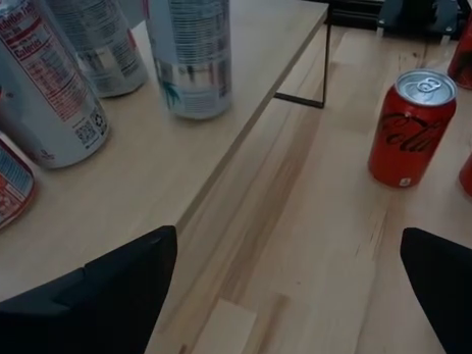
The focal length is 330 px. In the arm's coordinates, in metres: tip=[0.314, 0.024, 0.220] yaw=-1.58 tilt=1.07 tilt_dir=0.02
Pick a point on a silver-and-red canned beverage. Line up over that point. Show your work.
Silver-and-red canned beverage: pixel (2, 56)
Where the gripper would land: below the picture
Offset right in the picture ~ -0.151 m
Offset up in the picture ~ 0.113 m
Picture right, in the arm's axes = (cos(yaw), sin(yaw)) = (cos(-1.58), sin(-1.58)) = (-0.009, -1.000)
Picture up, in the arm's axes = (-sin(yaw), cos(yaw)) = (1.000, -0.009)
Move = offset right * picture right + offset up * picture up = -0.151 * (-0.009, -1.000) + 0.113 * (1.000, -0.009) = (0.114, 0.150) m
Goal = tip + move = (0.314, 0.024) + (0.114, 0.150) = (0.428, 0.174) m
Length of the move = sqrt(0.114**2 + 0.150**2) = 0.188 m
Lined up before moving (within 0.02 m)? 0.188 >= 0.02, so no
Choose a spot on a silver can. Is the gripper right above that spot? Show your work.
Silver can: pixel (189, 23)
Where the gripper would land: below the picture
Offset right in the picture ~ -0.053 m
Offset up in the picture ~ 0.148 m
Picture right, in the arm's axes = (cos(yaw), sin(yaw)) = (cos(-1.58), sin(-1.58)) = (-0.009, -1.000)
Picture up, in the arm's axes = (-sin(yaw), cos(yaw)) = (1.000, -0.009)
Move = offset right * picture right + offset up * picture up = -0.053 * (-0.009, -1.000) + 0.148 * (1.000, -0.009) = (0.148, 0.052) m
Goal = tip + move = (0.314, 0.024) + (0.148, 0.052) = (0.462, 0.076) m
Length of the move = sqrt(0.148**2 + 0.052**2) = 0.157 m
Lined up (within 0.02 m)? 0.157 >= 0.02, so no
